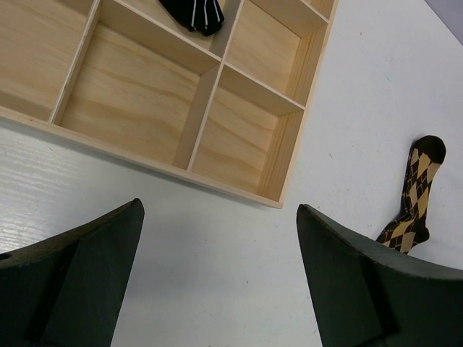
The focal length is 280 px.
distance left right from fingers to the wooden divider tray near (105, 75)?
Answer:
Best guess: 11.0 cm left.
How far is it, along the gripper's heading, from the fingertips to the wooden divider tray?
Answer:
About 14.9 cm along the axis.
